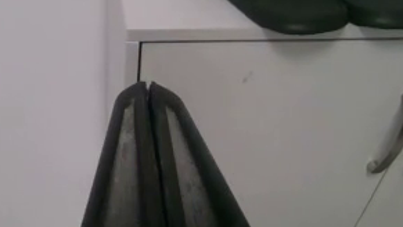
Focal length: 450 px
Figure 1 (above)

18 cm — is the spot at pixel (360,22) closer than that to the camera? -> no
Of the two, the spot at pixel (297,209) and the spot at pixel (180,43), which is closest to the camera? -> the spot at pixel (180,43)
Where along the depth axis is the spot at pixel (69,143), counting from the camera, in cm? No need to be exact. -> ~68 cm
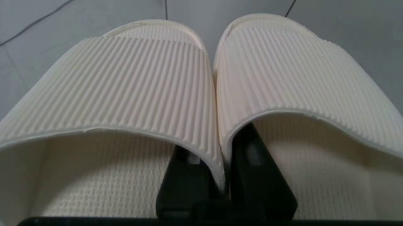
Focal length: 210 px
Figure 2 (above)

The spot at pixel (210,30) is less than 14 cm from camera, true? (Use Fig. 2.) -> no
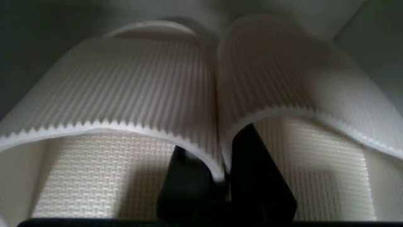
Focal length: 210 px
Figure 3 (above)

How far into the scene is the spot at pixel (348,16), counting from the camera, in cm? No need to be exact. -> ~20 cm
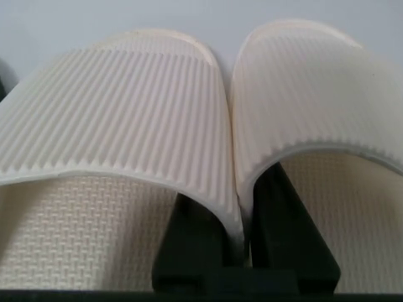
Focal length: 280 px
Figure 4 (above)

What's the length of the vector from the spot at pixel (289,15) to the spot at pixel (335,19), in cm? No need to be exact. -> ~4 cm
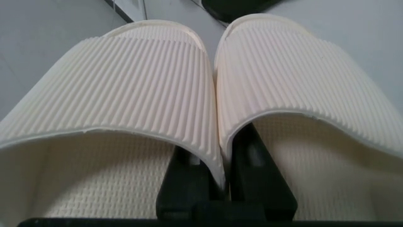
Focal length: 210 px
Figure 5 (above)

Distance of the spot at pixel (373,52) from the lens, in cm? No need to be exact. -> ~39 cm
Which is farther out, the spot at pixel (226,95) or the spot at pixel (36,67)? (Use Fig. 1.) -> the spot at pixel (36,67)
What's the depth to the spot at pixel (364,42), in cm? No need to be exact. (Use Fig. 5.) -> ~40 cm
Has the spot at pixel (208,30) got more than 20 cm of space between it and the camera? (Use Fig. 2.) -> yes
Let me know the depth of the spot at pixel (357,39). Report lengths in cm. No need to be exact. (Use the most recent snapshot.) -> ~40 cm
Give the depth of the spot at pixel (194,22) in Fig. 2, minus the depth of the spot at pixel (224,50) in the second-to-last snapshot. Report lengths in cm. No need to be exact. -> 13 cm
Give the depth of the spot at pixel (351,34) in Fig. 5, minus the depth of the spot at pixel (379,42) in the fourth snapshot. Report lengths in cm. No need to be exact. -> 19 cm
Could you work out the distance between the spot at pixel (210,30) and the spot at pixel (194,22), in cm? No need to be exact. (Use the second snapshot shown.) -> ~4 cm
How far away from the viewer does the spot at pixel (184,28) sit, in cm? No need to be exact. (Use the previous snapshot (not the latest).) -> ~18 cm
